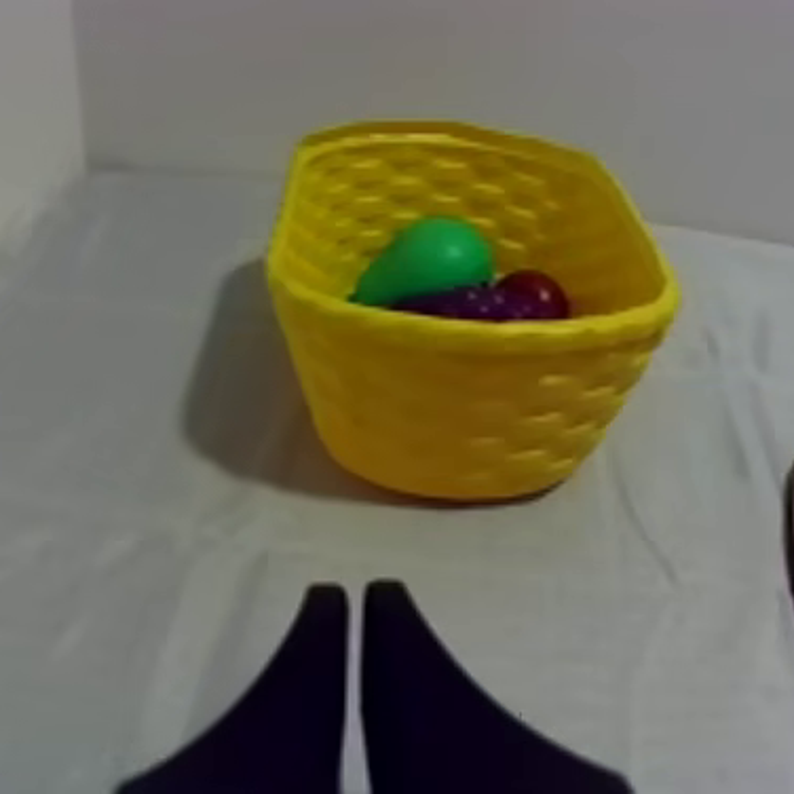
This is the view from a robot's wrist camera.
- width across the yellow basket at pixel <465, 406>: 16.8 centimeters
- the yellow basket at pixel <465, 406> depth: 33.9 centimeters
